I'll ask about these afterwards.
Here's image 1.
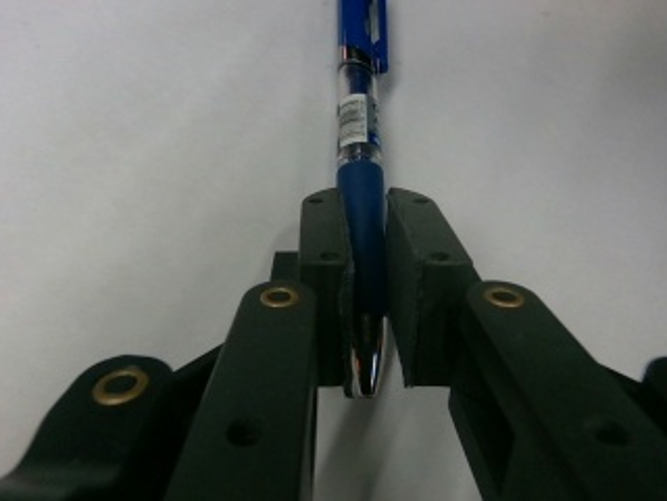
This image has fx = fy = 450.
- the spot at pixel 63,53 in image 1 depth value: 14 cm
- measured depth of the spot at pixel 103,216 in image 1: 11 cm
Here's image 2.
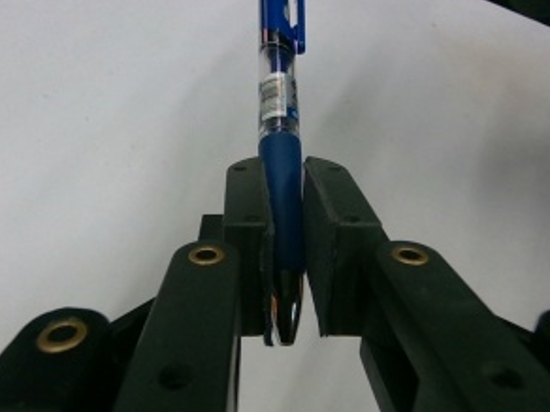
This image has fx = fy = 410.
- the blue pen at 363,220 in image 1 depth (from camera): 10 cm
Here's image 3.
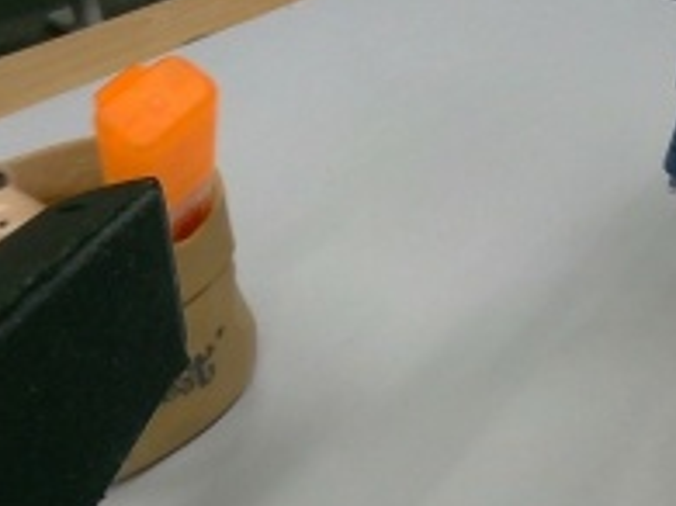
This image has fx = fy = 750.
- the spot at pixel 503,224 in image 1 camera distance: 12 cm
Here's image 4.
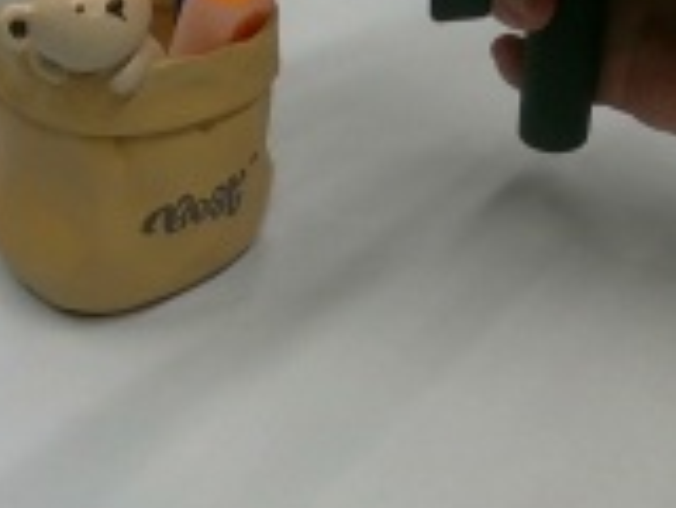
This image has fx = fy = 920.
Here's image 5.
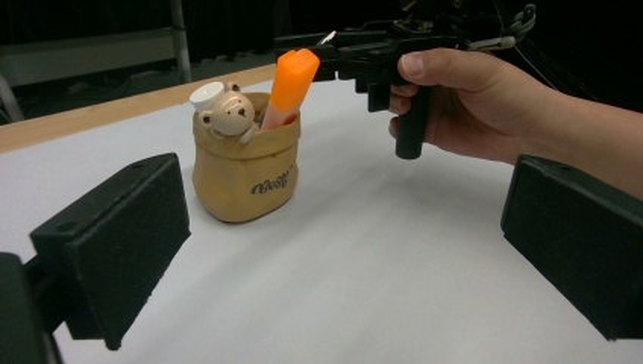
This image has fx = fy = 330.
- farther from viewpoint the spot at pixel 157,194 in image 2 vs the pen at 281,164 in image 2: The spot at pixel 157,194 in image 2
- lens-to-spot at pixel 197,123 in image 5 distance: 22 cm
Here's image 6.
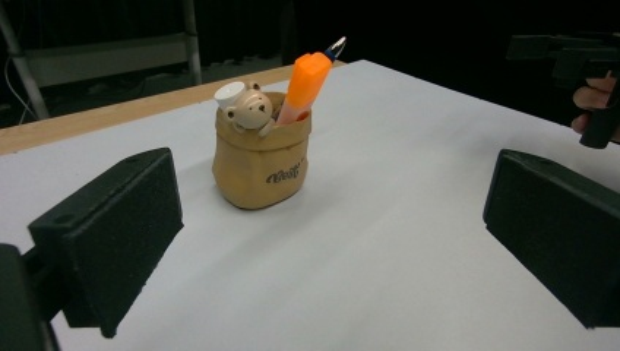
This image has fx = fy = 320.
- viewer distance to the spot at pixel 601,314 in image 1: 11 cm
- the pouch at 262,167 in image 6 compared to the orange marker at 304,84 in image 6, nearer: The orange marker
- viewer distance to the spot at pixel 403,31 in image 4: 42 cm
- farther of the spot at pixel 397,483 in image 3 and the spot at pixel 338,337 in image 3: The spot at pixel 338,337 in image 3
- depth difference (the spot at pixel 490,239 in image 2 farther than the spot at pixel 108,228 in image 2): 3 cm
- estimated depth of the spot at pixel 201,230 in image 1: 11 cm
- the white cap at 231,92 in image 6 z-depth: 23 cm
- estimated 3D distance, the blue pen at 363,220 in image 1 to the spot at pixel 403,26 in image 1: 9 cm
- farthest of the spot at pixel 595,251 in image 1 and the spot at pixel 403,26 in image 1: The spot at pixel 403,26 in image 1
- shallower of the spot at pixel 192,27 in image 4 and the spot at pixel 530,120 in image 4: The spot at pixel 192,27 in image 4
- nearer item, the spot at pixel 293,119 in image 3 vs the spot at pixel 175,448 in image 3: The spot at pixel 175,448 in image 3
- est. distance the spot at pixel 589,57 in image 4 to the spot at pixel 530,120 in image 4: 3 cm
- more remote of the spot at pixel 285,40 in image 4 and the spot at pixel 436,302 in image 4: The spot at pixel 285,40 in image 4
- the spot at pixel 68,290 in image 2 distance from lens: 16 cm
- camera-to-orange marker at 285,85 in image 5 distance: 20 cm
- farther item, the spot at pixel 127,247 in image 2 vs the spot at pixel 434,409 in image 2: The spot at pixel 127,247 in image 2
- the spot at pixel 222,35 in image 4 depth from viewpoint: 23 cm
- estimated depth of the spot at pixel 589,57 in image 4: 28 cm
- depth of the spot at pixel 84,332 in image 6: 18 cm
